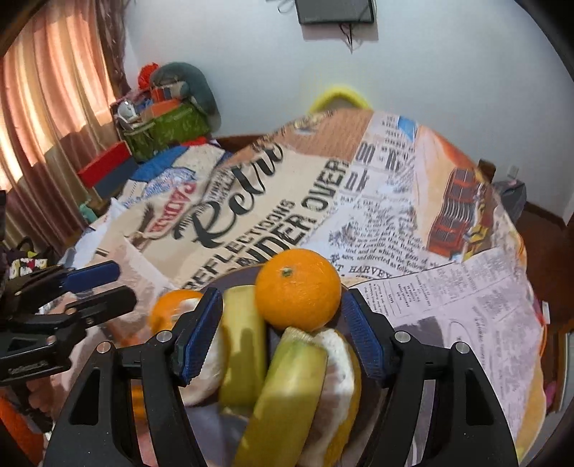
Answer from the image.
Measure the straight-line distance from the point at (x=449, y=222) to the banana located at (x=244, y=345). 0.295 m
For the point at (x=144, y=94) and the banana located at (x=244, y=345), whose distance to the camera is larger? the point at (x=144, y=94)
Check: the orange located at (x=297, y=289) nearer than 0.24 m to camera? yes
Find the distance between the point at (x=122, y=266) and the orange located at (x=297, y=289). 0.263 m
